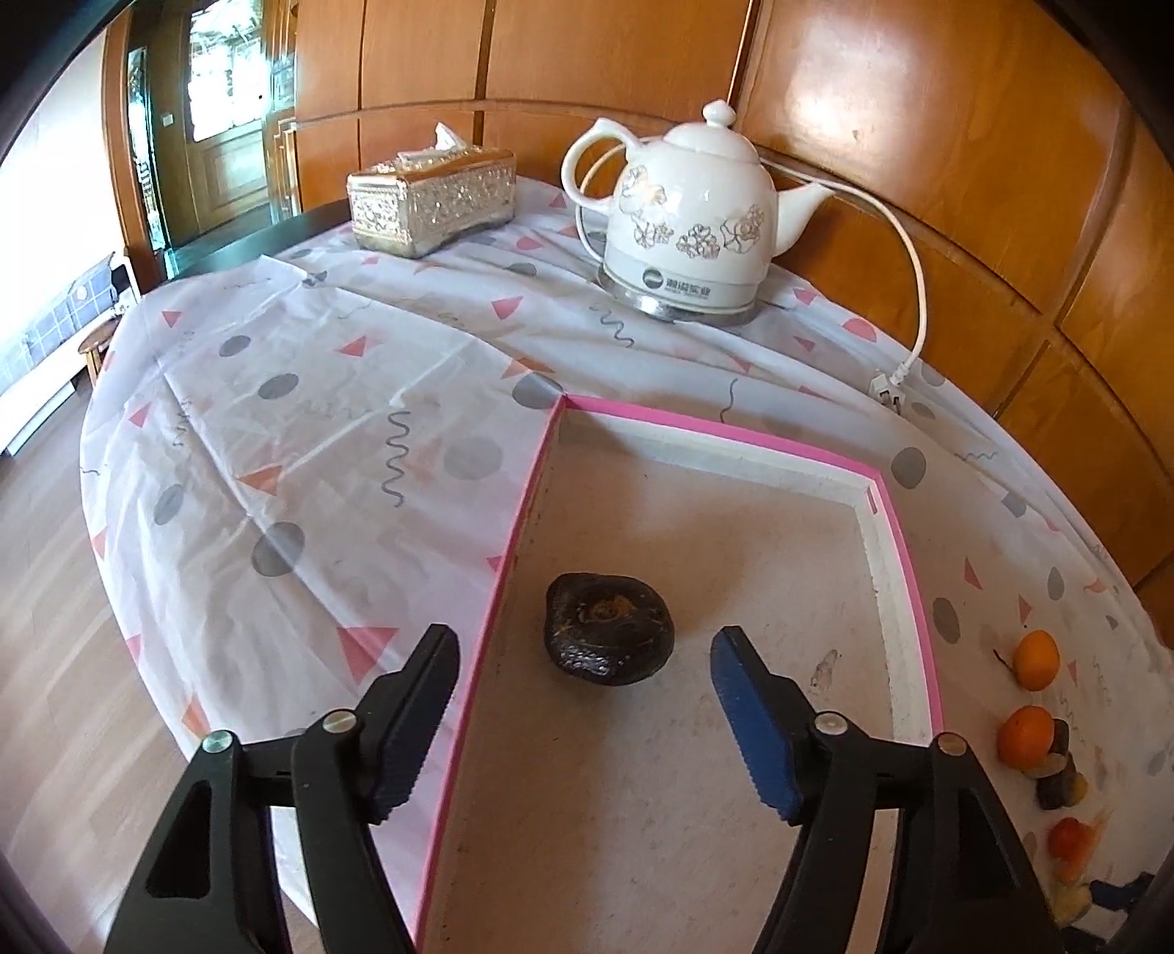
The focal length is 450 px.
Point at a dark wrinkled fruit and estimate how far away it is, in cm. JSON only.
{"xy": [608, 627], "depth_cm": 14.6}
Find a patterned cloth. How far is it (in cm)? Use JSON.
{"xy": [308, 440], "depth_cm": 22.2}
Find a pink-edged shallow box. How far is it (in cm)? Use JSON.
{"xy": [739, 437], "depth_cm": 22.4}
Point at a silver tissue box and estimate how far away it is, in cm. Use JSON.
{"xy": [432, 197], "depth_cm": 35.5}
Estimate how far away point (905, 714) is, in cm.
15.1
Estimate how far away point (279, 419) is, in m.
0.230
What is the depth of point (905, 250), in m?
0.300
